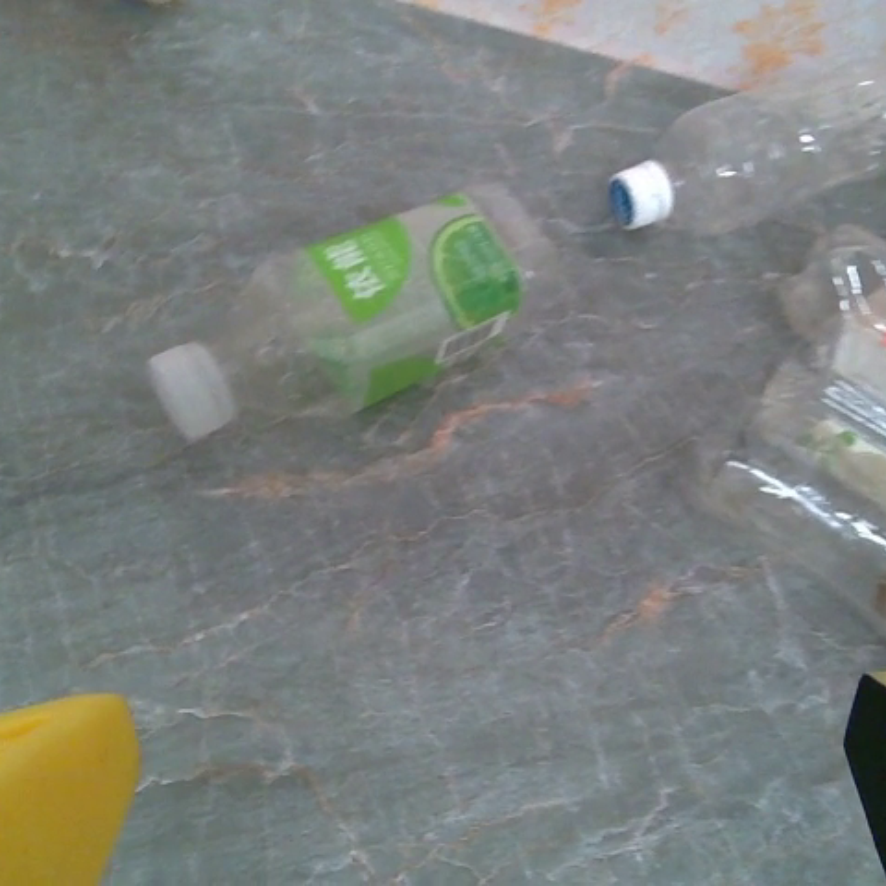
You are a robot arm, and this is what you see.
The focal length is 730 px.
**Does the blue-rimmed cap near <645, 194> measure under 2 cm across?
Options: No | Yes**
No

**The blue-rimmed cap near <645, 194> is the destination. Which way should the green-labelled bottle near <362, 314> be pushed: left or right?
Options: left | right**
right

